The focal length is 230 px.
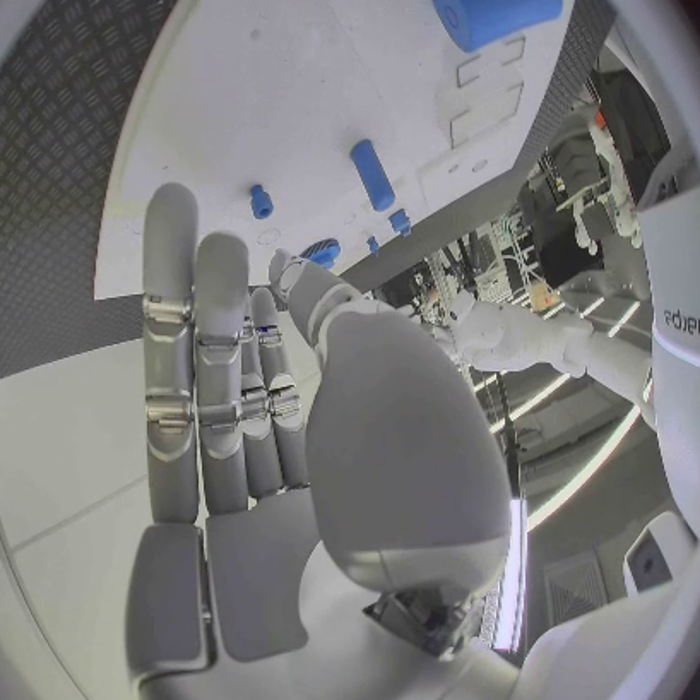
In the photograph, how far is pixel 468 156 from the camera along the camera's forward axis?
212 mm

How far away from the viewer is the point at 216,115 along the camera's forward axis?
74mm

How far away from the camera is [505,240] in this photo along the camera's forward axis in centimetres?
246.6

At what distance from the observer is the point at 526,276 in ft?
8.273

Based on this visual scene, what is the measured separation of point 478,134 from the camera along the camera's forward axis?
175 millimetres

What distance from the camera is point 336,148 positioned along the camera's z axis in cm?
13.7

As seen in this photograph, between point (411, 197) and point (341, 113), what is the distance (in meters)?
0.180

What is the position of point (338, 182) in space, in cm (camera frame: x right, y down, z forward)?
(-0.8, -11.6, 17.9)

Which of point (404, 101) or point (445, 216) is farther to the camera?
point (445, 216)

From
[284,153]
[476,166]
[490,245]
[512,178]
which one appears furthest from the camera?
[490,245]

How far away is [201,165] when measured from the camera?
0.305 feet

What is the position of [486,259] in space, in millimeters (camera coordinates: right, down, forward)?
(1457, -752, 2151)

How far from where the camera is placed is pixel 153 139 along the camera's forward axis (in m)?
0.064

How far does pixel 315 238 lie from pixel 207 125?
0.650ft

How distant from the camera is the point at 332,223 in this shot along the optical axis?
0.254m

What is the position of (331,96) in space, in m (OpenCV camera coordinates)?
(-0.007, -0.112, 0.097)

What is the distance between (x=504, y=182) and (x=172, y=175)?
0.497m

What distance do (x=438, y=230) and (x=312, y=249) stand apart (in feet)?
1.119

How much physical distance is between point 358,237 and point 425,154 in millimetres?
157

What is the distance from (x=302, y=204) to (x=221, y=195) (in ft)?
0.259

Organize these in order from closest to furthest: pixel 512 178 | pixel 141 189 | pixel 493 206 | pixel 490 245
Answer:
pixel 141 189
pixel 512 178
pixel 493 206
pixel 490 245

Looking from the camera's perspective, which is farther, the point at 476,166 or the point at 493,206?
the point at 493,206

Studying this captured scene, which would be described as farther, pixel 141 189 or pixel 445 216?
pixel 445 216
